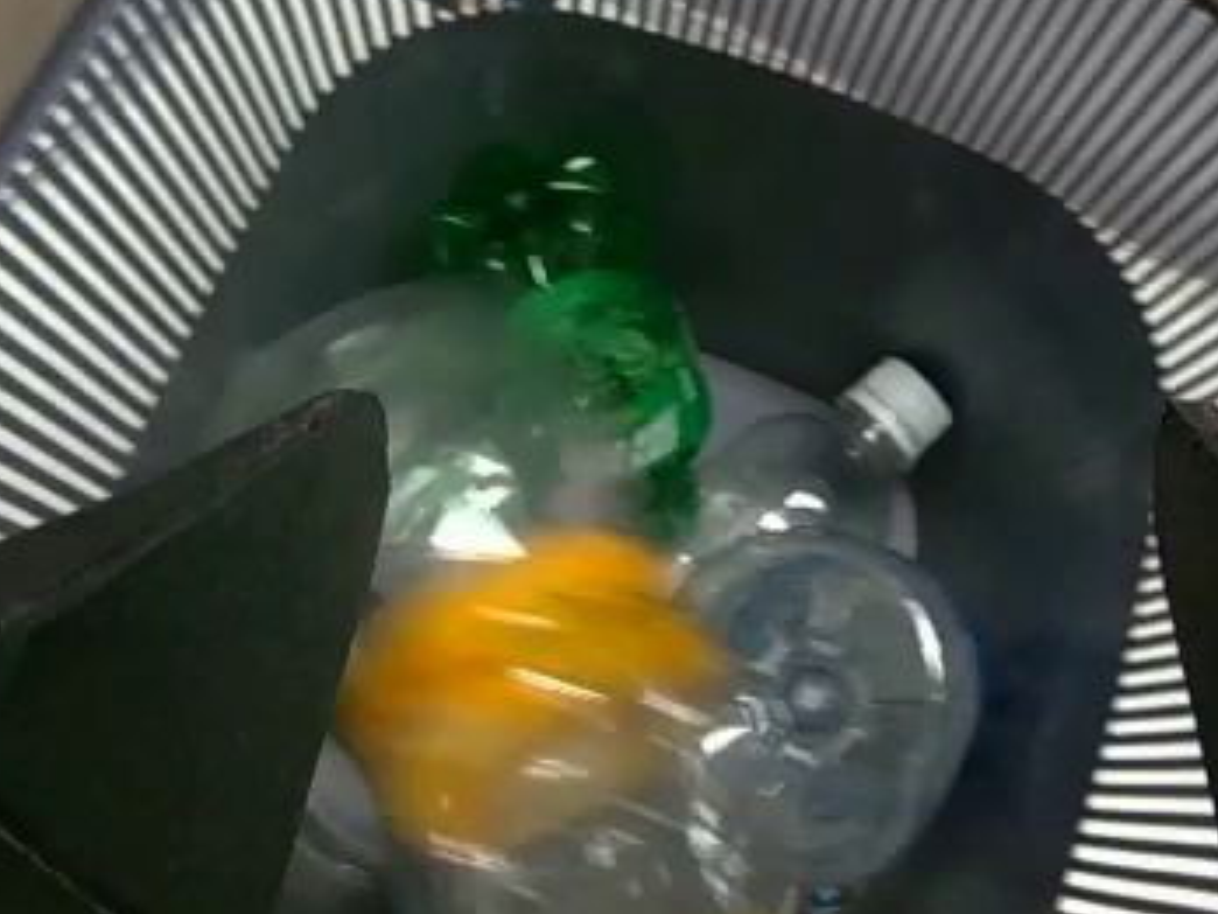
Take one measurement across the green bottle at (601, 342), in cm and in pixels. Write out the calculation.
True span ≈ 10.7 cm
Edges: (480, 152), (691, 483)
Span in pixels = √((691 − 480)² + (483 − 152)²) = 393 px
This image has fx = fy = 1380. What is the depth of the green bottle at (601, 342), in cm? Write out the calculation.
Depth = focal length × true span ÷ span in pixels = 1380 × 10.7 ÷ 393 = 37.6 cm
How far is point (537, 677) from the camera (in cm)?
29.0
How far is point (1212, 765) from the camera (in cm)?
12.6
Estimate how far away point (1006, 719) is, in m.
0.337
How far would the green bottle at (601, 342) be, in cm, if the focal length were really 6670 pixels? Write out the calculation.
Depth = focal length × true span ÷ span in pixels = 6670 × 10.7 ÷ 393 = 181.6 cm
